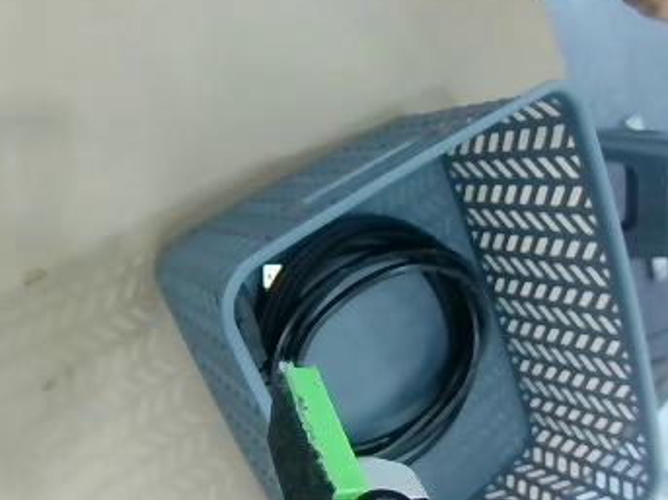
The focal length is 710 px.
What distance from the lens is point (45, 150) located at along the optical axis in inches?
13.93

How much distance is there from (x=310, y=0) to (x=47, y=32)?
14.4cm

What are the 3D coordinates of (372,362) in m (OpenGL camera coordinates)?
(0.024, -0.067, -0.419)

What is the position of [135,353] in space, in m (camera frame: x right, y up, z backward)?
(-0.105, -0.056, -0.365)

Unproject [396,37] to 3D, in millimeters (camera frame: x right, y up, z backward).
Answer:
(34, 112, -366)

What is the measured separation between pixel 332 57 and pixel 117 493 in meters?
0.27

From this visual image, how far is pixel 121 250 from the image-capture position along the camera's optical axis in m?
0.36

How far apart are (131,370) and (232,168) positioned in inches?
4.76

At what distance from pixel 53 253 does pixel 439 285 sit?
0.733 feet

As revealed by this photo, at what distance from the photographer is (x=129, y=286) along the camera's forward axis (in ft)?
1.19

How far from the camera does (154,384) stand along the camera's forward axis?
1.204 ft

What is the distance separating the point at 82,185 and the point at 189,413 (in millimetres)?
134

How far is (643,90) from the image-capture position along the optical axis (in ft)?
5.31

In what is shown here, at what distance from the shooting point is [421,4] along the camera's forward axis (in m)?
0.37

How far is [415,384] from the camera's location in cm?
43.1

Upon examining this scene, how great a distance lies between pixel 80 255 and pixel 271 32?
156 mm

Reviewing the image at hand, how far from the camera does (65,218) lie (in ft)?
1.17

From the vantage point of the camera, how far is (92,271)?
360 millimetres
